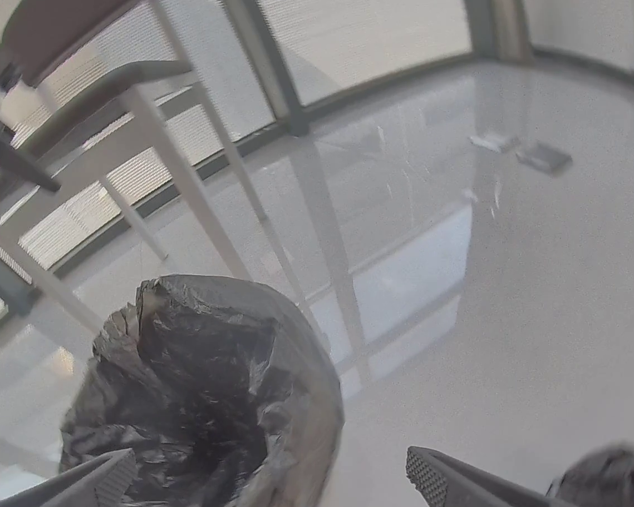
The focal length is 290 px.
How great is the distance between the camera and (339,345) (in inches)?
17.49

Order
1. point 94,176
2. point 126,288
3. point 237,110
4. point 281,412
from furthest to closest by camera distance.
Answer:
point 237,110
point 126,288
point 94,176
point 281,412

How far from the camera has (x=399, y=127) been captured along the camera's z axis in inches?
40.62

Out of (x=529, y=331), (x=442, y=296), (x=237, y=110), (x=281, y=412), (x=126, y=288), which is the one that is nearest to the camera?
(x=281, y=412)

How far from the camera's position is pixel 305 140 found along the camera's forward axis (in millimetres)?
1182

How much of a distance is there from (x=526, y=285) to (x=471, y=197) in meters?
0.268

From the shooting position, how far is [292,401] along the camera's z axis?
0.152 metres

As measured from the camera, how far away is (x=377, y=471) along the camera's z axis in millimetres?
290

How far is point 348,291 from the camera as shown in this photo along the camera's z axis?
1.731 feet

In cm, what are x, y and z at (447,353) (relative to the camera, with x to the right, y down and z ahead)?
(19.5, 13.8, 39.0)

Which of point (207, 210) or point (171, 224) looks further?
point (171, 224)

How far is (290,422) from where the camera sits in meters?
0.142

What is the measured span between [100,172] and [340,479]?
489 mm

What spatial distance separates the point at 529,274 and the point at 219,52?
4.275 ft

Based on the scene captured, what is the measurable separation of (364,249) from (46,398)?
0.913 metres

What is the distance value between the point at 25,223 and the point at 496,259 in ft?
2.516

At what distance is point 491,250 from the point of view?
51.2 cm

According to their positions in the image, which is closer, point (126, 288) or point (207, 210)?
point (207, 210)

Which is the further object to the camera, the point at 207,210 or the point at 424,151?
the point at 424,151

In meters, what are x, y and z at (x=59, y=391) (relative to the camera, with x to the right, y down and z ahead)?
(-0.673, 0.339, 0.506)

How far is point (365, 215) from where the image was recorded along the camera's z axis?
0.688 meters

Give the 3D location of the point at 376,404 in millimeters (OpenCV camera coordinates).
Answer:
(87, 201, 358)

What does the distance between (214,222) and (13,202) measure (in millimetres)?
287
